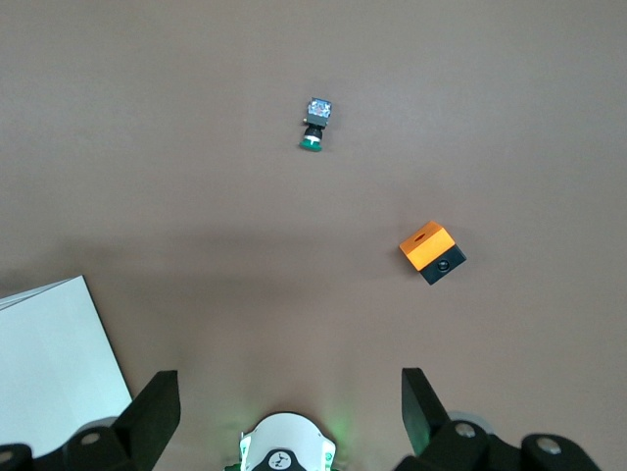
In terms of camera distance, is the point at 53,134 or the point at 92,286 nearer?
the point at 53,134

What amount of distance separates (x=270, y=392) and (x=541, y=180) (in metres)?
0.62

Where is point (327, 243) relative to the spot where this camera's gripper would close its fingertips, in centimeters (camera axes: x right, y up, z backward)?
(3.2, 4.8, -51.0)

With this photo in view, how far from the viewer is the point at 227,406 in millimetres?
749

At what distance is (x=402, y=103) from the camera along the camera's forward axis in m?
0.62

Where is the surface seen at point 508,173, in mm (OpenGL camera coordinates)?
(325, 107, -634)

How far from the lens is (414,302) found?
687mm

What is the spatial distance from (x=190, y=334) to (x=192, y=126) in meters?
0.38

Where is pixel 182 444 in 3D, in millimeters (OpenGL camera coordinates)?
(-273, -425, -772)

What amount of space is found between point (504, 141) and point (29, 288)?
0.90 m

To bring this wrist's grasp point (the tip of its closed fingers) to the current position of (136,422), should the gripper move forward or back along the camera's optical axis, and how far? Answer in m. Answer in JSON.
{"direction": "back", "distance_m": 0.049}

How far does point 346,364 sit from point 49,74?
73.4 centimetres

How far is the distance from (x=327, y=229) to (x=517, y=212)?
0.33 metres

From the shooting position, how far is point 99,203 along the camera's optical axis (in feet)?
2.24

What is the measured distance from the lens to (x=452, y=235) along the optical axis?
66.0 centimetres

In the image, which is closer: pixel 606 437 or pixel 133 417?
pixel 133 417

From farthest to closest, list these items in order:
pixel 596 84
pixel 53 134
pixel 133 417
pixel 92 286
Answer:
pixel 92 286 → pixel 53 134 → pixel 596 84 → pixel 133 417

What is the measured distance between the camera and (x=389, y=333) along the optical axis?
70.1 cm

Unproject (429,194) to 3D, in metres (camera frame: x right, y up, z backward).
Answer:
(0.195, 0.072, -0.648)

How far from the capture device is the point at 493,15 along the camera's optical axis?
0.59 m

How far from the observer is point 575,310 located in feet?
2.21

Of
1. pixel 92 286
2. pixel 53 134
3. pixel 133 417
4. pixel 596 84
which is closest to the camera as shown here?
pixel 133 417

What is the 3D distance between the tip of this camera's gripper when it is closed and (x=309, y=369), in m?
0.59

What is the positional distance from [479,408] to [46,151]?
929mm

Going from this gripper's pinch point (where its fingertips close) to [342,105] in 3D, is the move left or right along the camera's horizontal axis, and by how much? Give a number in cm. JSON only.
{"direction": "right", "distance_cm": 5.5}

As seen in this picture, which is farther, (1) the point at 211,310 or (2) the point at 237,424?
(2) the point at 237,424

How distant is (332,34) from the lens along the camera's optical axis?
1.992 feet
